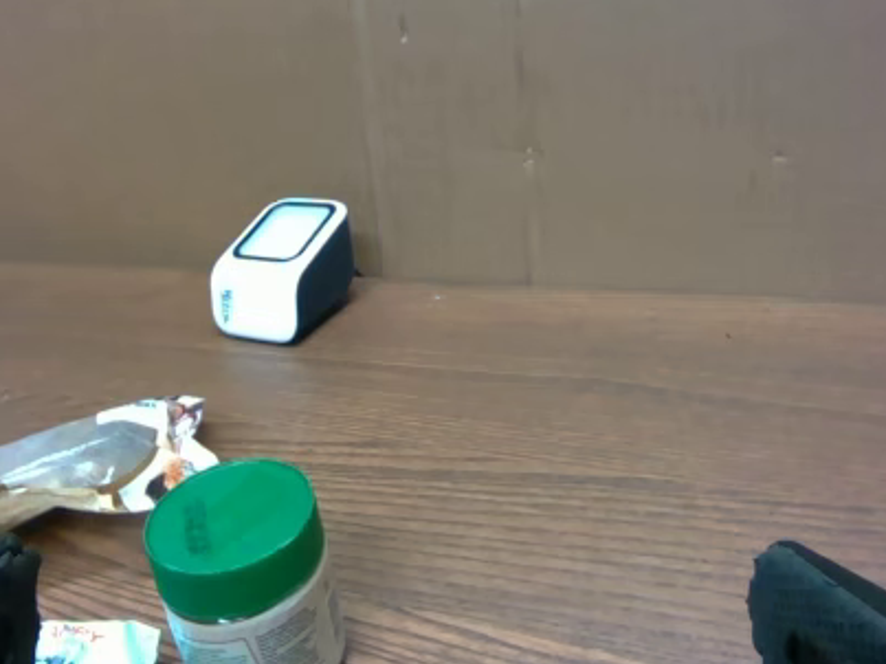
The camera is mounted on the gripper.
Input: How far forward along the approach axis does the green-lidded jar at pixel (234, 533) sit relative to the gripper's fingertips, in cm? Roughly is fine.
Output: 13 cm
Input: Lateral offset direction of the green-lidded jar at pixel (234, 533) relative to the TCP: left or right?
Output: left
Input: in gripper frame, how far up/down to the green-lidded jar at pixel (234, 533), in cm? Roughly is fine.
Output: 11 cm down
